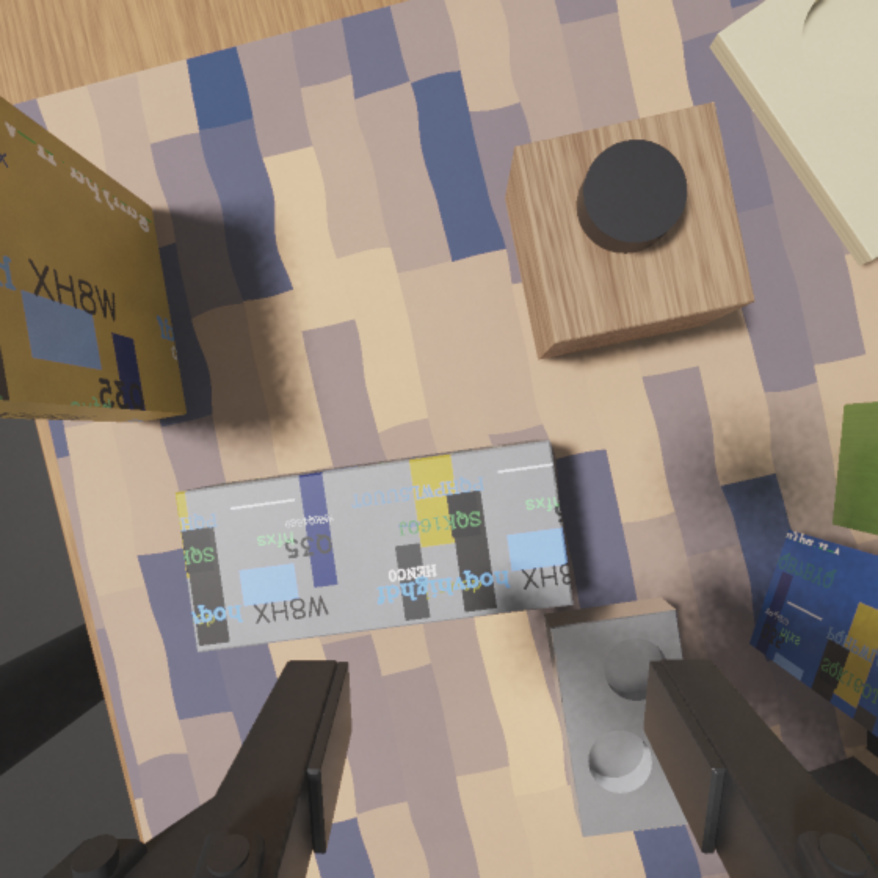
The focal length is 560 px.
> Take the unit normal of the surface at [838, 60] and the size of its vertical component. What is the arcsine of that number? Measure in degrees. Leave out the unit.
90
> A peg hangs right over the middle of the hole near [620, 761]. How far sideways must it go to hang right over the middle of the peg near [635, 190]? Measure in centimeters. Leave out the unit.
20.4
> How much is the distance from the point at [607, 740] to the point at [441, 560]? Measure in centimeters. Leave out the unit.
10.7
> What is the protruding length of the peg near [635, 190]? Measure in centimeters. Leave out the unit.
1.1
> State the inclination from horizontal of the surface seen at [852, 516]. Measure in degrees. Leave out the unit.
90
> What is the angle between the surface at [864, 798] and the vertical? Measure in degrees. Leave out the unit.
0
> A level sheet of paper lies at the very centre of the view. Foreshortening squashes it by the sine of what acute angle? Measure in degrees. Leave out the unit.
88
